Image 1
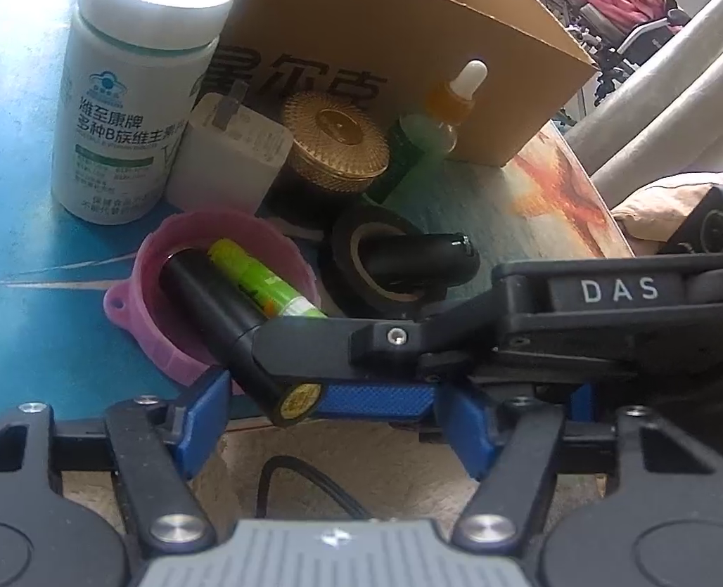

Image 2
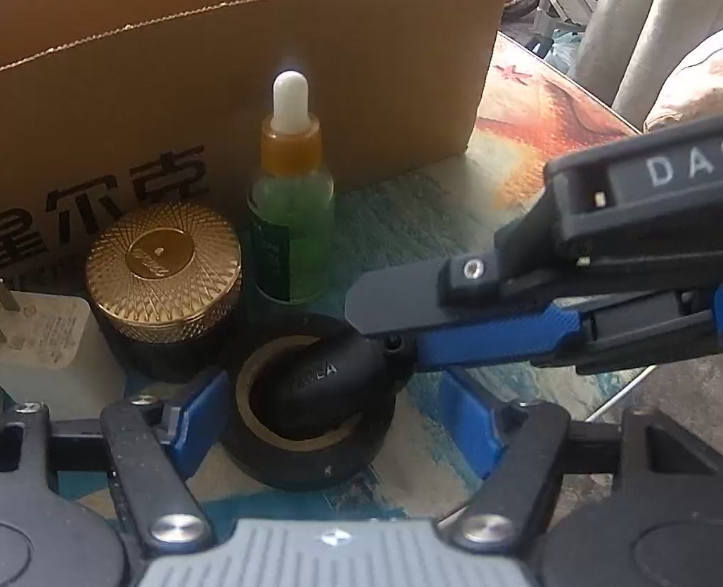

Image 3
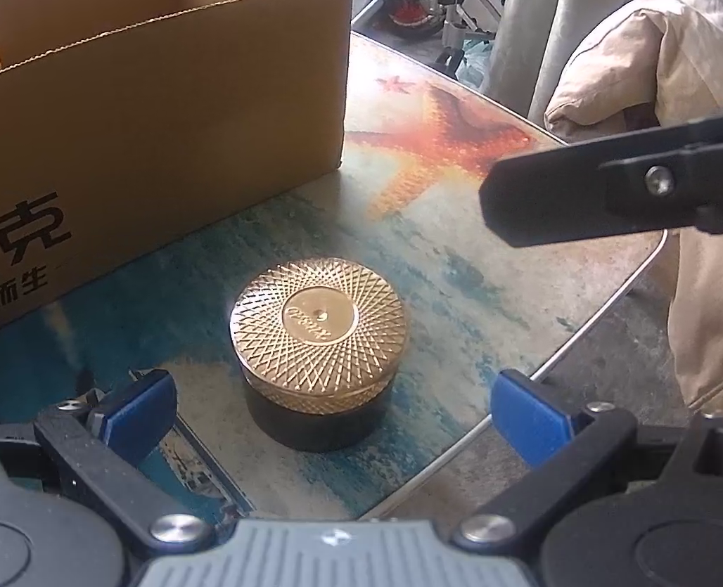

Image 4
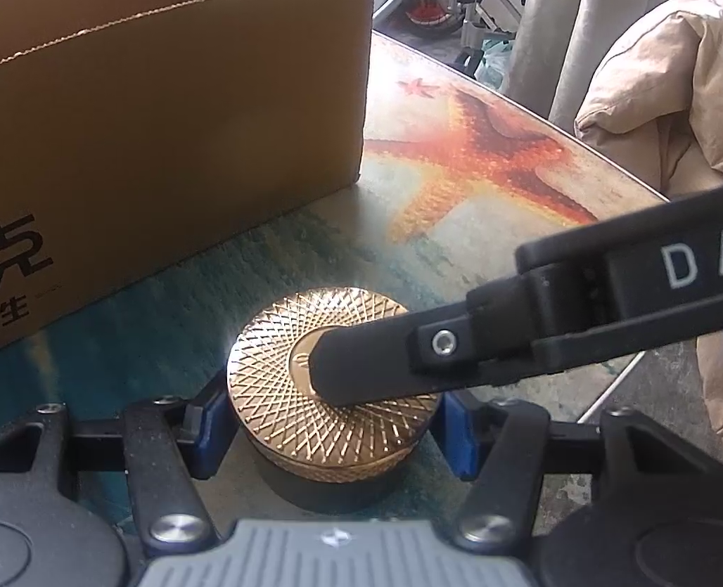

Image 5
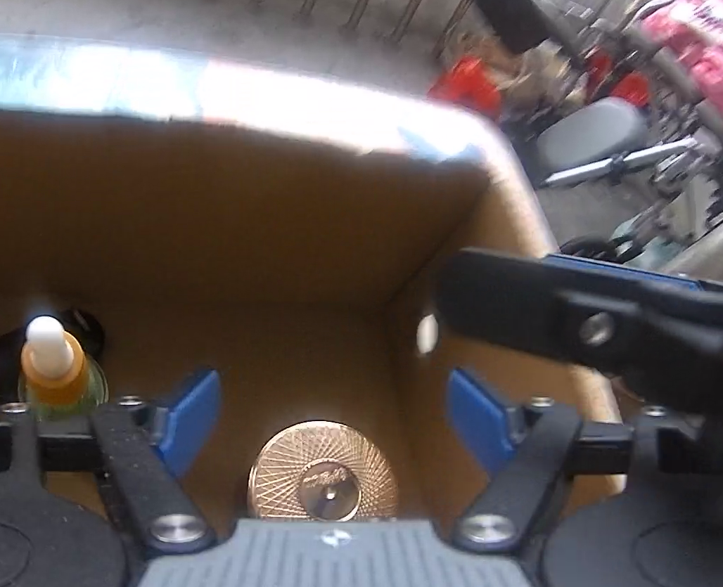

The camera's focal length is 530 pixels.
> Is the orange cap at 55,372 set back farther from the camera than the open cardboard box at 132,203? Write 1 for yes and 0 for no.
0
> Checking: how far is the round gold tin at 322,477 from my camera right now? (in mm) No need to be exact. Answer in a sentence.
In camera coordinates, the round gold tin at 322,477 has a depth of 190 mm.
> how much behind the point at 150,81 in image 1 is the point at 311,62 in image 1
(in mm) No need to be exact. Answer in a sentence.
The depth of the point at 311,62 in image 1 minus the depth of the point at 150,81 in image 1 comes out to 92 mm.
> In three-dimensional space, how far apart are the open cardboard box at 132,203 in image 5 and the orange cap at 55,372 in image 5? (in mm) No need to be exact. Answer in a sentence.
A string stretched from the open cardboard box at 132,203 in image 5 to the orange cap at 55,372 in image 5 would measure 81 mm.
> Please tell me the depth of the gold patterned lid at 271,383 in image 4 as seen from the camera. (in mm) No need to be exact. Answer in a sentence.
The range from the camera to the gold patterned lid at 271,383 in image 4 is 128 mm.
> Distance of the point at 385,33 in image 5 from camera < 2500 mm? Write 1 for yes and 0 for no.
1
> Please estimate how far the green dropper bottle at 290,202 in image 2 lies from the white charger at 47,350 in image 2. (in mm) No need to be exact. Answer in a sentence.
Measured in 3D, the distance from the green dropper bottle at 290,202 in image 2 to the white charger at 47,350 in image 2 is 97 mm.
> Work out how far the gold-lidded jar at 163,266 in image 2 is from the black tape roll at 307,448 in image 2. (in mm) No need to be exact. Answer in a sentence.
The segment joining the gold-lidded jar at 163,266 in image 2 and the black tape roll at 307,448 in image 2 has a length of 80 mm.
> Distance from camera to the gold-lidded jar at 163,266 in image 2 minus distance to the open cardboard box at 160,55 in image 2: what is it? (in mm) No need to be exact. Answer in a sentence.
The range offset of the gold-lidded jar at 163,266 in image 2 beyond the open cardboard box at 160,55 in image 2 is 23 mm.
